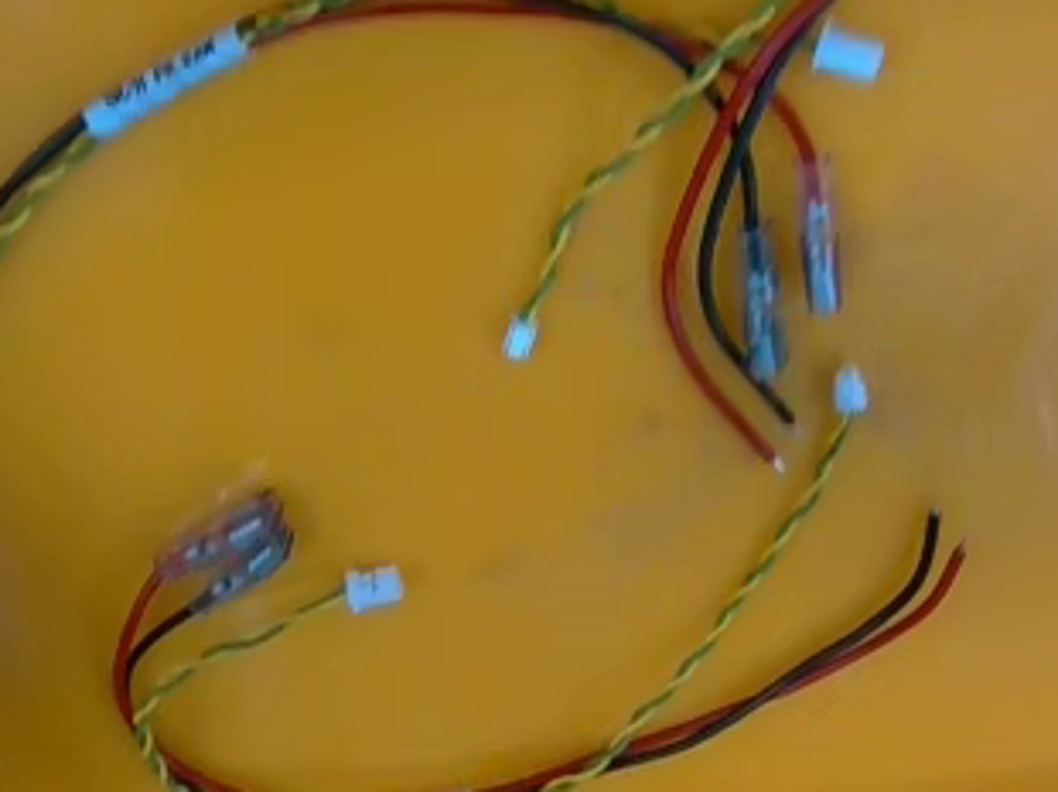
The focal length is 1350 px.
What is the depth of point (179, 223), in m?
0.187
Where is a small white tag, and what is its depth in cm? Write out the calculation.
Pixel: (158, 87)
Opposite edges: (86, 127), (240, 39)
Span in pixels = √((240 - 86)² + (127 - 39)²) = 177 px
Real span ≈ 2.4 cm
Distance from the camera = focal length × real span / span in pixels = 1350 × 2.4 / 177 = 18.3 cm
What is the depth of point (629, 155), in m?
0.179
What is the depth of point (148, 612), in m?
0.221
